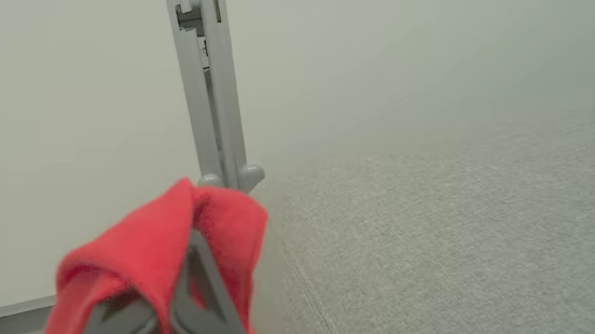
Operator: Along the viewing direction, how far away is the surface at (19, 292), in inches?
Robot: 32.1 inches.
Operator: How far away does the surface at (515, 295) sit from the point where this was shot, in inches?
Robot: 13.8 inches.
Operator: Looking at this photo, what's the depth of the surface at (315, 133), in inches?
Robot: 34.5 inches.
